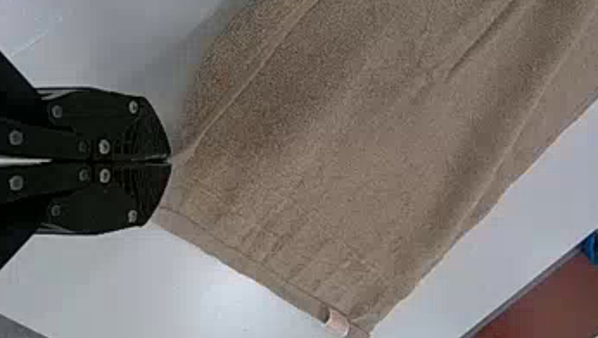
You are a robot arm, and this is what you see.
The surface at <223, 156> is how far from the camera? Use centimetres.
26.6 centimetres
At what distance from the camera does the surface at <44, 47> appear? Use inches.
8.6 inches
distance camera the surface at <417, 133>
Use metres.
0.301 metres
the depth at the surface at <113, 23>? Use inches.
8.8 inches
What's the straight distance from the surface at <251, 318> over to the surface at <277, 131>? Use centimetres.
17.3 centimetres
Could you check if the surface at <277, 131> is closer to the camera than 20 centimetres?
nope
